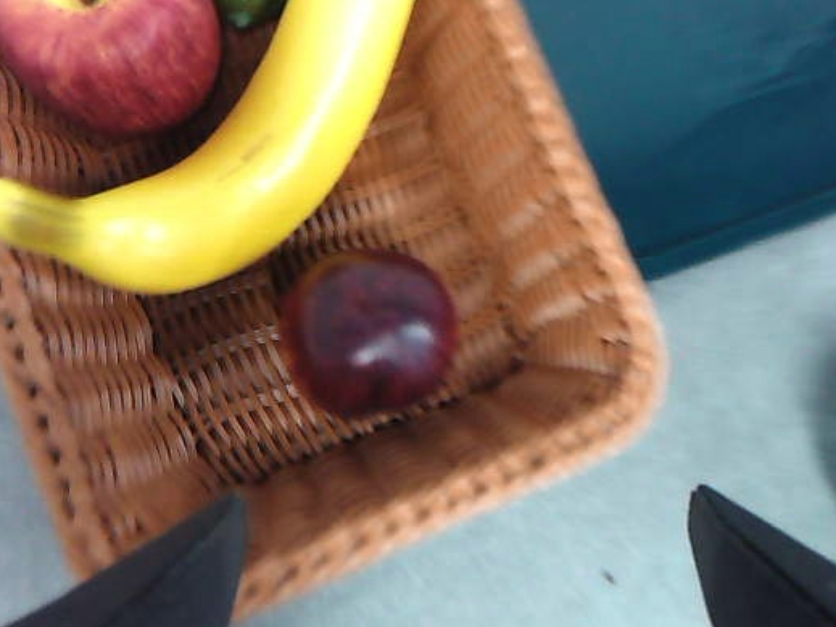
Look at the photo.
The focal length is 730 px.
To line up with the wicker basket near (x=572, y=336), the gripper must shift right.
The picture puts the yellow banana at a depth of 0.251 metres.
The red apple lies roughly 0.196 metres from the fingertips.
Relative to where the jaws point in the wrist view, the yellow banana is 0.045 metres up.
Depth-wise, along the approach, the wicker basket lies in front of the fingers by 0.148 metres.
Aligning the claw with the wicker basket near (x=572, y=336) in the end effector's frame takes 0.036 metres to the right and 0.024 metres down.
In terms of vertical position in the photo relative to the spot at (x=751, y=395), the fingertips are further down.
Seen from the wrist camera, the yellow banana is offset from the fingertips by 0.076 metres to the left.
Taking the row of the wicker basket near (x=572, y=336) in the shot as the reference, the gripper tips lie below it.
